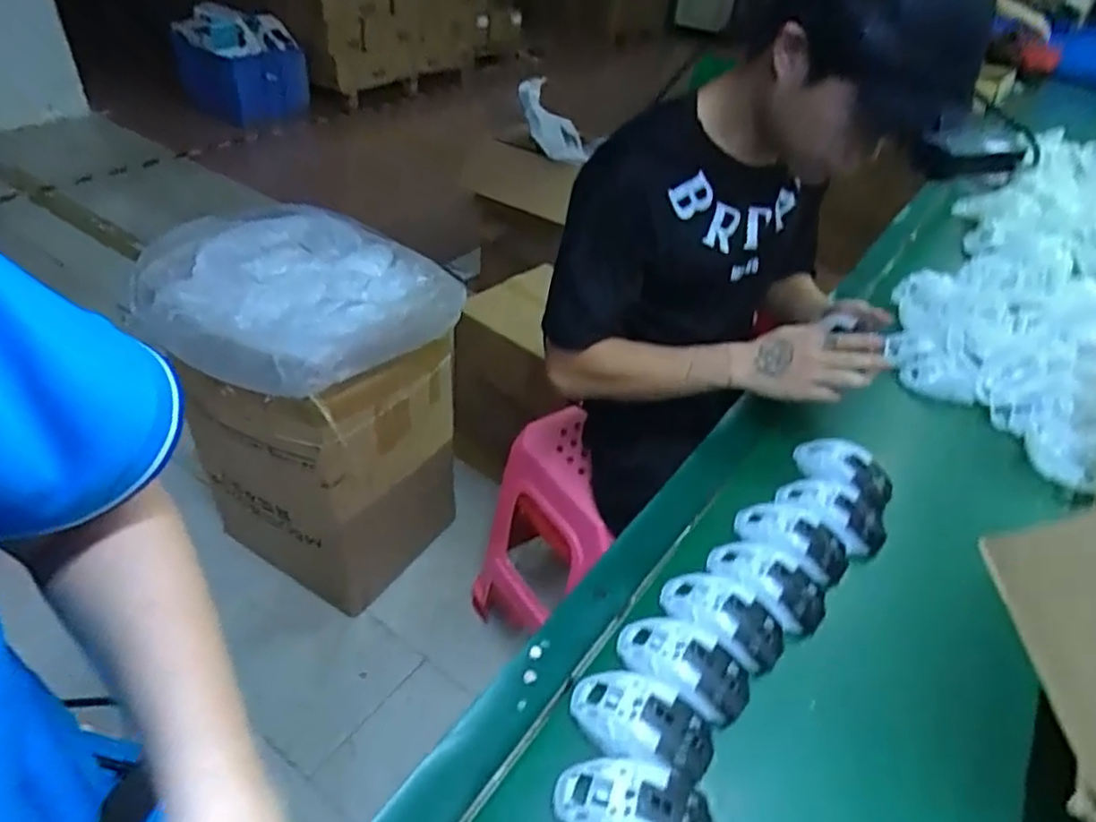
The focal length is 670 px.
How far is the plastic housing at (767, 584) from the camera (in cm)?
66.6
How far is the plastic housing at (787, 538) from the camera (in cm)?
70.9
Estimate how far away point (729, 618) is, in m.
0.616
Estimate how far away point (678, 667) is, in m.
0.571
